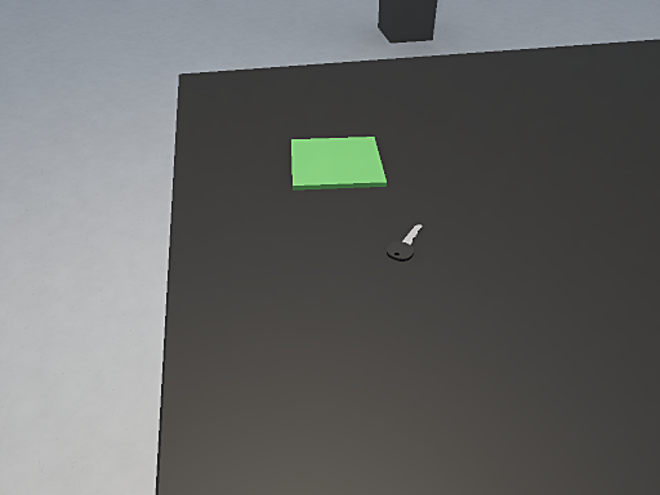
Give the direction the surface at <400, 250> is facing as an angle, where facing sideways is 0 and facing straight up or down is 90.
89 degrees
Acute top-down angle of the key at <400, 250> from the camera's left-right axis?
58 degrees
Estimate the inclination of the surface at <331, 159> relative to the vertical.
90 degrees
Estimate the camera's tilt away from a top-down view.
50 degrees
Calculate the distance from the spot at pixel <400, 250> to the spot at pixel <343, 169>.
12.3 cm
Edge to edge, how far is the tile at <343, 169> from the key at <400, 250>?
6.4 cm
